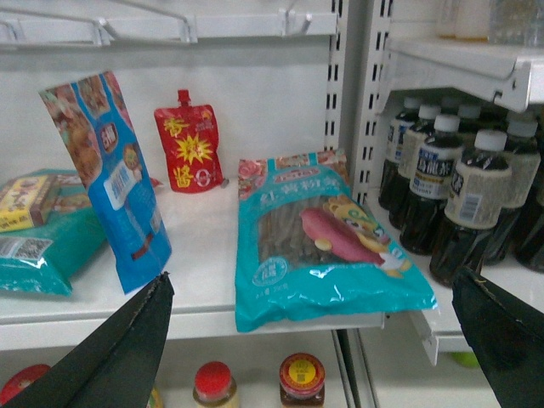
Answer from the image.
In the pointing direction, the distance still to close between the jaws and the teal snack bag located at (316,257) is 223mm.
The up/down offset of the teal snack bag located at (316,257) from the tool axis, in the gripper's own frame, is 164mm down.
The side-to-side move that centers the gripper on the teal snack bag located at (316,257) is 34mm right.
